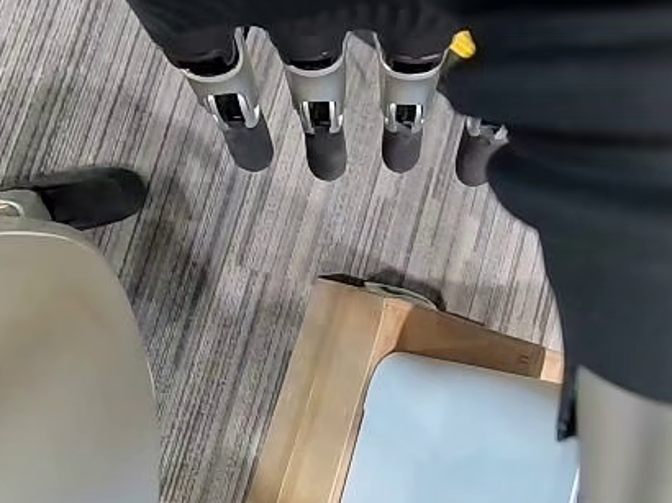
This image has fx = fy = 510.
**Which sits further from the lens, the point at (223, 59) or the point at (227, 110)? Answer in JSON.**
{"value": "point at (227, 110)"}

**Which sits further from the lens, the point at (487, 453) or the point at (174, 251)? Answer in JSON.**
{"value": "point at (174, 251)"}

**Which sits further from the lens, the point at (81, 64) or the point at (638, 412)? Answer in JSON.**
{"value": "point at (81, 64)"}

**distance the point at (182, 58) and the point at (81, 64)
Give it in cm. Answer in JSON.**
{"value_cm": 59.1}

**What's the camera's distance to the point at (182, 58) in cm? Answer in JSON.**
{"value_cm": 11.9}

